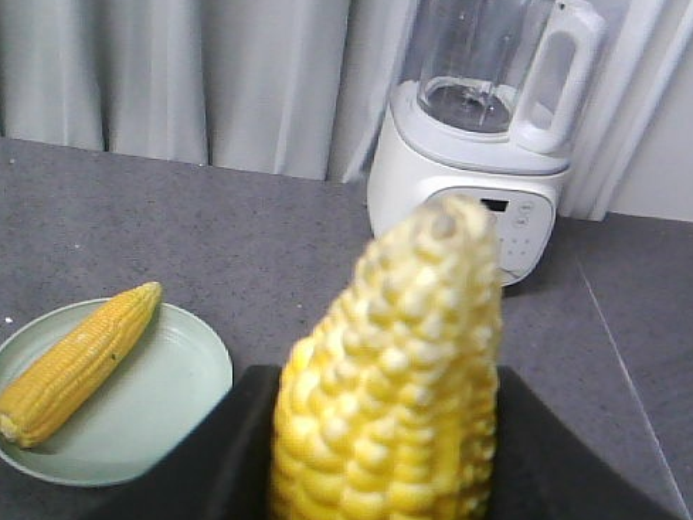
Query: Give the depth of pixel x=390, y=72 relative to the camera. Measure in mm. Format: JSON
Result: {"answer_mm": 820}
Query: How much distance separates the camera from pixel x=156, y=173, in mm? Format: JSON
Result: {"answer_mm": 878}
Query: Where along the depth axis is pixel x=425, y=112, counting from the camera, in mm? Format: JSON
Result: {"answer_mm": 739}
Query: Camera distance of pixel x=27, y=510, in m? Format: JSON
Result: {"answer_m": 0.517}
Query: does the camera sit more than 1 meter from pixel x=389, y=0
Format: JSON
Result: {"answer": false}
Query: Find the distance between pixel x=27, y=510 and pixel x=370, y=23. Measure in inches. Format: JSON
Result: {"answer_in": 23.3}
